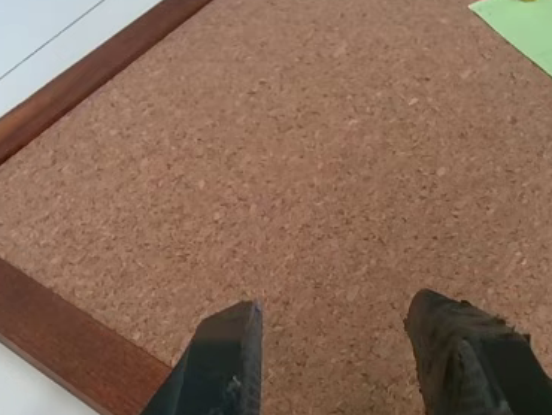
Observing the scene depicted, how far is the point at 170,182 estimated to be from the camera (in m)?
0.19

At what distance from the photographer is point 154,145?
0.680ft

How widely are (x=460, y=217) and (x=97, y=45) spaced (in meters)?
0.19

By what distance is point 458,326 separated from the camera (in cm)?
8.9

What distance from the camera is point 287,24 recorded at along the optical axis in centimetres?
25.2

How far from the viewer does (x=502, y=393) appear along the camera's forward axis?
68mm

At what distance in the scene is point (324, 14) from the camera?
255 mm

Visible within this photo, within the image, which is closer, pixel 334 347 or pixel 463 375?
pixel 463 375

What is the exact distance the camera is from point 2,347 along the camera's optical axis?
16.9cm

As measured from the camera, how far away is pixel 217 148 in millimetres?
204

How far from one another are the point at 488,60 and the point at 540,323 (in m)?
0.12

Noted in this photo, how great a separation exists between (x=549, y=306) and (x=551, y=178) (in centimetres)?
4.9

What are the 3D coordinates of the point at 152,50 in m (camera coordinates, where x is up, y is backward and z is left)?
(0.064, -0.248, 0.050)

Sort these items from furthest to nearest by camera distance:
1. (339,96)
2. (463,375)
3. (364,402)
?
(339,96), (364,402), (463,375)

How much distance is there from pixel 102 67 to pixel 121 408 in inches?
5.81

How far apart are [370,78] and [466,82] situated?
0.113 ft

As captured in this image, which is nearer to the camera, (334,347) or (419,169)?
(334,347)

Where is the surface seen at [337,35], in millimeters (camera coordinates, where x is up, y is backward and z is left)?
(69, -244, -25)

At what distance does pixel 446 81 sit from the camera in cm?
21.8

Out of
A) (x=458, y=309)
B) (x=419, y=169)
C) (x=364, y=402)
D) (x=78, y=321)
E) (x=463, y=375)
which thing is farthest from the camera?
(x=419, y=169)

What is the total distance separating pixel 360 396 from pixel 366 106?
11.0 centimetres

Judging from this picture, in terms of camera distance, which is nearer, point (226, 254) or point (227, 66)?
point (226, 254)

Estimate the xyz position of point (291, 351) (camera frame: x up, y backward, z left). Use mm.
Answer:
(-37, -148, -4)
